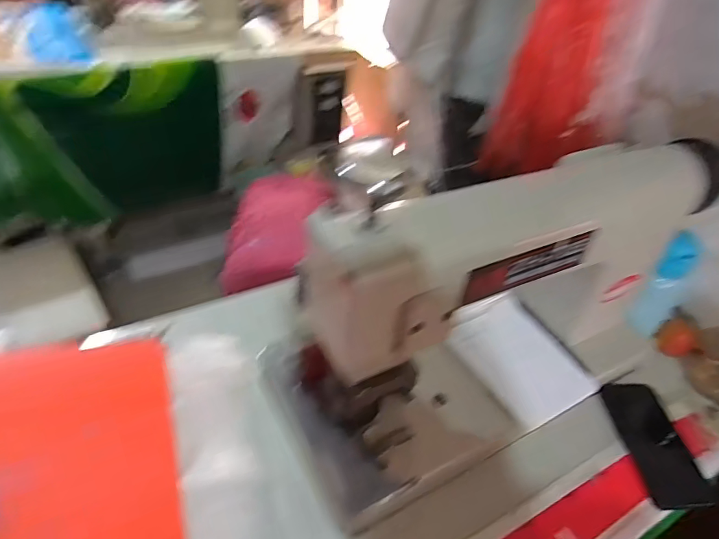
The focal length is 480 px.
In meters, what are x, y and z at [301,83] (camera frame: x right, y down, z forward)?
(-0.188, -0.605, 1.611)

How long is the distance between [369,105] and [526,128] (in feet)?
2.906

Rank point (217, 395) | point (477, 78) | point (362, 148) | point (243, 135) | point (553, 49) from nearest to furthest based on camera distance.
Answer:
point (217, 395) < point (553, 49) < point (477, 78) < point (243, 135) < point (362, 148)

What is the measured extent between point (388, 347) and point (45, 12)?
1694 millimetres

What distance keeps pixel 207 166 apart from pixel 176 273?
385 mm

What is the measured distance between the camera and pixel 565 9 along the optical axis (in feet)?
3.112

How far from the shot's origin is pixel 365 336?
404 millimetres

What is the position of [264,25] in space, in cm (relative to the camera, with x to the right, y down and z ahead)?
(-30.1, -77.4, 158.3)

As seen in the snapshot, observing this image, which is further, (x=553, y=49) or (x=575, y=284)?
(x=553, y=49)

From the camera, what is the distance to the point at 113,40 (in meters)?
1.333

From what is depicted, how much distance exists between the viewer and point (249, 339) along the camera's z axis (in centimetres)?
64.3

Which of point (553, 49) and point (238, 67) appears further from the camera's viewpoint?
point (238, 67)

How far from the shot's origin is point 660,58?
90.8 centimetres

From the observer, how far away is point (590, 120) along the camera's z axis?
1.011 metres

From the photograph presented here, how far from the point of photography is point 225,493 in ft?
1.576

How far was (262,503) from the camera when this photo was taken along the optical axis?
0.484 metres

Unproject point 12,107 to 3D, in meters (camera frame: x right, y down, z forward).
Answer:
(-0.866, -0.401, 1.266)

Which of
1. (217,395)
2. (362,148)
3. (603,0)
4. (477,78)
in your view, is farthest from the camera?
(362,148)

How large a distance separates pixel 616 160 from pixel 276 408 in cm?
55.8

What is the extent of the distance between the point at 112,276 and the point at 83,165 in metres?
0.400

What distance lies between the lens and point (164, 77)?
1.396m

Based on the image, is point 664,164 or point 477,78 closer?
point 664,164

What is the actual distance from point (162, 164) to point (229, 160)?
0.217 m
